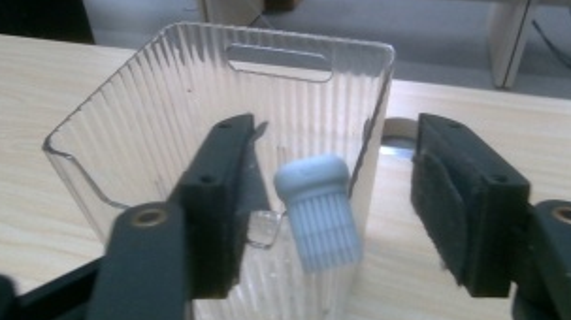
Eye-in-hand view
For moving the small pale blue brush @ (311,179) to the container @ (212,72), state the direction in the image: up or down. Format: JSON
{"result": "up"}
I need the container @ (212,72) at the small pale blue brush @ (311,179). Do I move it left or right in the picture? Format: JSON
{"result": "right"}
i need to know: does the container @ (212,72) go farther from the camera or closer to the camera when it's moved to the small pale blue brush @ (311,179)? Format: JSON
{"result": "closer"}
